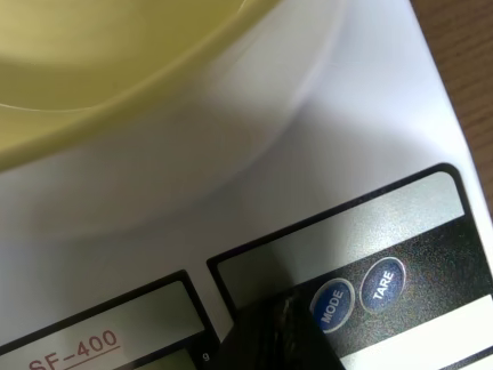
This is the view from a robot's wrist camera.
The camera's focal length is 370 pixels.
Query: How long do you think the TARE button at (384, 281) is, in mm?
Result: Around 16 millimetres, longest side.
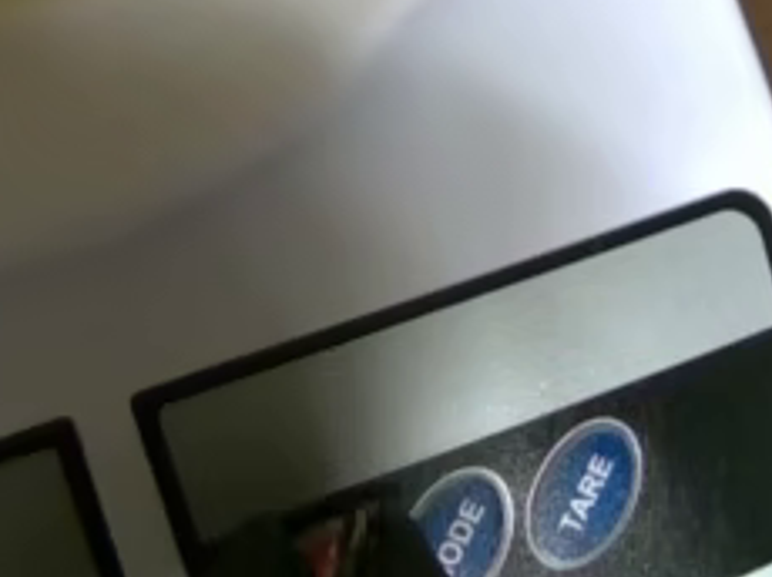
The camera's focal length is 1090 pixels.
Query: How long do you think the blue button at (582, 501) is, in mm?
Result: Around 16 millimetres, longest side.
